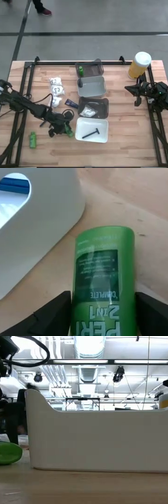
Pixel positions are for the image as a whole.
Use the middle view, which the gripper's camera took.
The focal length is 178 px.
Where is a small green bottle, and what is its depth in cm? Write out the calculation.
Pixel: (102, 272)
Edges: (72, 295), (134, 295)
Size in pixels = 134 - 72 = 62 px
Physical size: about 3.5 cm
Distance = focal length * physical size / size in pixels = 178 * 3.5 / 62 = 10.0 cm
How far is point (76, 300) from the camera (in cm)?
9.9
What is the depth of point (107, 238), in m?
0.101
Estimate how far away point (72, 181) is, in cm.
11.4
